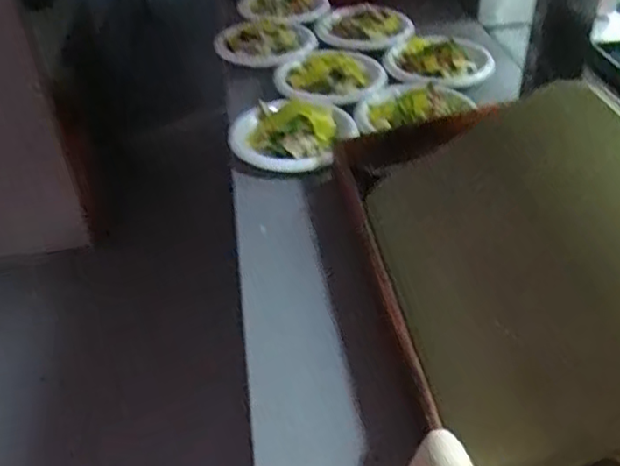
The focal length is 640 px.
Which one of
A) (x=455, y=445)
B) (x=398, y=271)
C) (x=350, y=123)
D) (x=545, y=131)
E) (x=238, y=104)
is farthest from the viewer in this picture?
(x=238, y=104)

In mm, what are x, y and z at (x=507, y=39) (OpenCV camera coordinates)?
(509, -498, 1650)

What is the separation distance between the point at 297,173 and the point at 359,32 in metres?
0.53

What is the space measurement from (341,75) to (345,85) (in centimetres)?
6.6

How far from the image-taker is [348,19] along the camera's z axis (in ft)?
4.58

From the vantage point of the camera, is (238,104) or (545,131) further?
(238,104)

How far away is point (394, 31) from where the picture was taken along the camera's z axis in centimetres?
133.4

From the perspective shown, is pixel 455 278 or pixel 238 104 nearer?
pixel 455 278

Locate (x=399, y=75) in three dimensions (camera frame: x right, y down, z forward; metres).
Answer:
(0.175, -0.306, 1.248)

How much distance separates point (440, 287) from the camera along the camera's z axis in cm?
93.0

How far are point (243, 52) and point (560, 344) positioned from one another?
91.4 cm

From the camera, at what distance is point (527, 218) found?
88.3 cm

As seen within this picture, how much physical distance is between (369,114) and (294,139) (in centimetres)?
15.6

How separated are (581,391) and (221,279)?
71.1 centimetres

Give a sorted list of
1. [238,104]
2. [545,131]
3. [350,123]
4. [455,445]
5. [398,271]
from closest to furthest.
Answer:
[455,445] → [545,131] → [398,271] → [350,123] → [238,104]

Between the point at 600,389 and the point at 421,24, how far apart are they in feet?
2.87

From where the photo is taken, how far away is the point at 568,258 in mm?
860

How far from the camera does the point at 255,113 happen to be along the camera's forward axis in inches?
43.84

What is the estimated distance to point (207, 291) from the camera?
1284 millimetres

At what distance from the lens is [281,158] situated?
1010 millimetres

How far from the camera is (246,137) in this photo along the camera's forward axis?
3.700 ft

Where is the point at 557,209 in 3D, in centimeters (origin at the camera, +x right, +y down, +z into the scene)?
(33.5, -3.1, 86.8)
